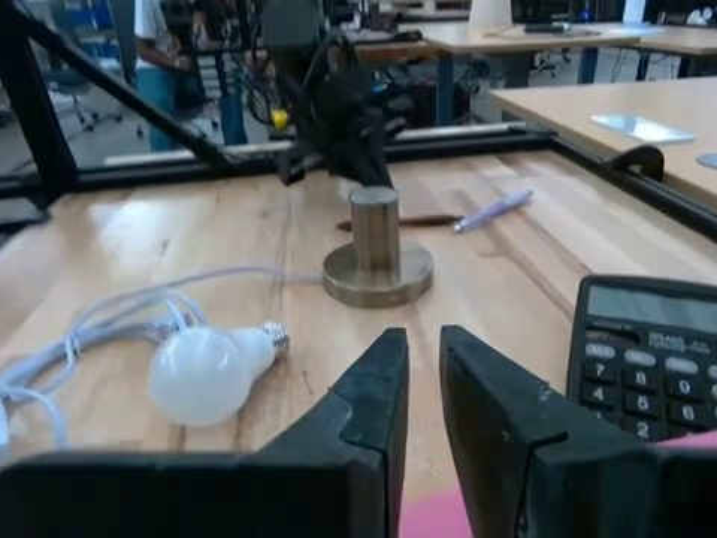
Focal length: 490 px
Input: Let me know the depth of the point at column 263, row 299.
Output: 414 mm
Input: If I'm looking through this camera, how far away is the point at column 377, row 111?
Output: 530 mm
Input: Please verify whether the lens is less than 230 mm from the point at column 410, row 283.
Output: no
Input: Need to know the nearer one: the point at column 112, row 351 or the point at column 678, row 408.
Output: the point at column 678, row 408
